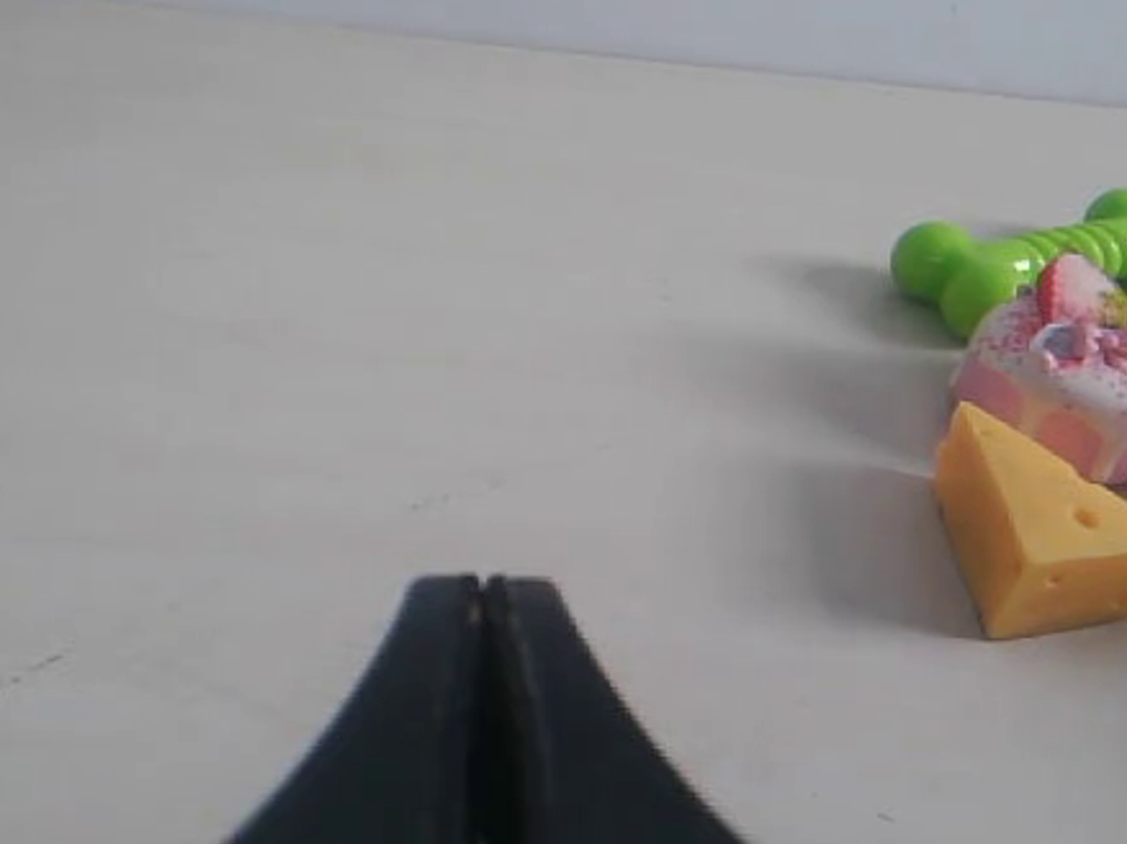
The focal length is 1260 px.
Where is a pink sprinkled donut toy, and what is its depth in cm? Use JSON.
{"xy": [1071, 374], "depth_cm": 38.2}
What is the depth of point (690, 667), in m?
0.335
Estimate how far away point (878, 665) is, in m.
0.339
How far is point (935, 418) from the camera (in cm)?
43.1
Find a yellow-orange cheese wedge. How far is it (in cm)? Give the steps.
Pixel: (1051, 526)
Endpoints: (980, 618), (1074, 470)
Size in pixels = √((1074 - 980)² + (618 - 470)²) = 175 px
Actual size ≈ 4.8 cm
Distance from the camera = focal length · actual size / size in pixels = 1260 · 4.8 / 175 = 34.6 cm
